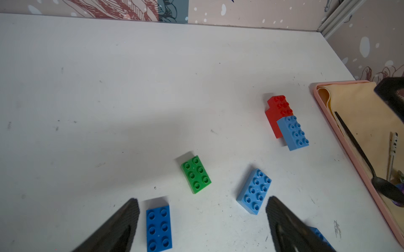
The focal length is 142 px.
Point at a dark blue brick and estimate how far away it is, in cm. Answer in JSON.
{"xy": [158, 228], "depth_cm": 19.2}
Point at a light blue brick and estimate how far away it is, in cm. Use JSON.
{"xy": [254, 191], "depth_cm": 23.4}
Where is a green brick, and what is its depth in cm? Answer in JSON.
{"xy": [195, 174], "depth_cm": 22.8}
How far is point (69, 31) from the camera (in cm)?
31.3
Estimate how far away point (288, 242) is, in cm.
7.8
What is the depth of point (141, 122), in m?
0.264
